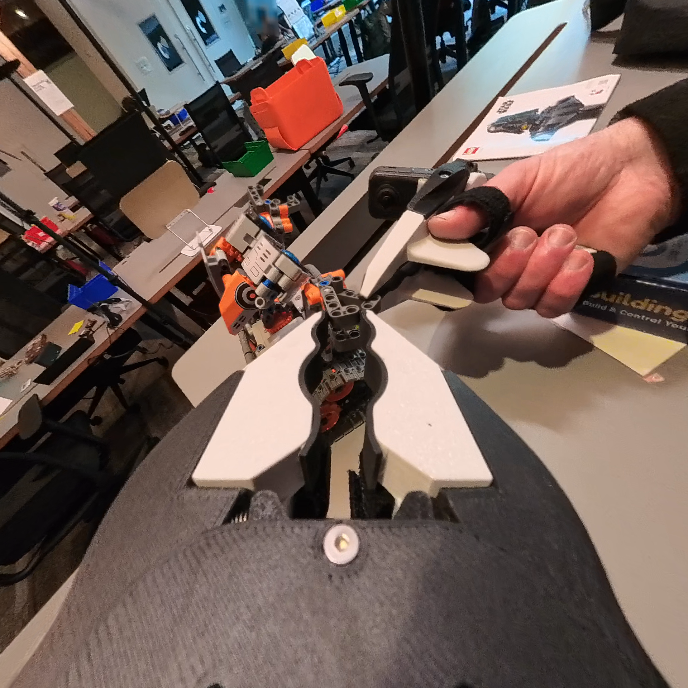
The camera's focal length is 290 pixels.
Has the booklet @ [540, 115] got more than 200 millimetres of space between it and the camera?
yes
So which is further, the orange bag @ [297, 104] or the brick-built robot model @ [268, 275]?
orange bag
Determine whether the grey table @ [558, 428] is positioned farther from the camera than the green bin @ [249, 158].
no
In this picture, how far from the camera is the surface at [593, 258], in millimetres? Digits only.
178
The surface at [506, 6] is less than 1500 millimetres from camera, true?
no
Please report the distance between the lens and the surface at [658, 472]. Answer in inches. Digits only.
7.7
